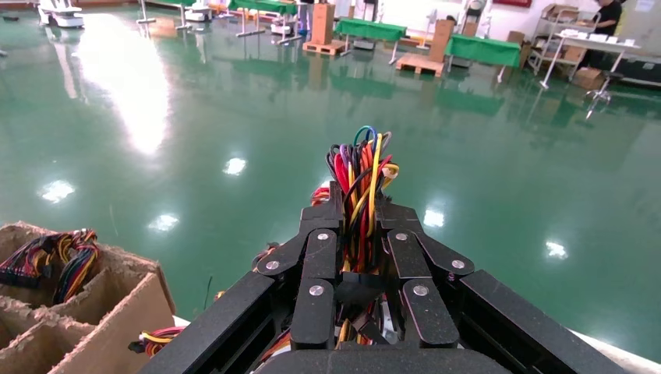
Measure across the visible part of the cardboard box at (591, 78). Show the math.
Real size ≈ 45.3 cm
Opposite edges: (575, 72), (602, 83)
Size in pixels = √((602 − 575)² + (83 − 72)²) = 29 px
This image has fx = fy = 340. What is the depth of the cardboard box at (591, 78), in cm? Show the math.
Distance from the camera = focal length × real size / size in pixels = 340 × 45.3 / 29 = 531.1 cm
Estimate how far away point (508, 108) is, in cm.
453.5
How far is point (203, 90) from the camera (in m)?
3.78
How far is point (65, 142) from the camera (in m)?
2.52
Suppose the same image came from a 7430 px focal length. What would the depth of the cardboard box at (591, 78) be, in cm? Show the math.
Distance from the camera = focal length × real size / size in pixels = 7430 × 45.3 / 29 = 11606.2 cm
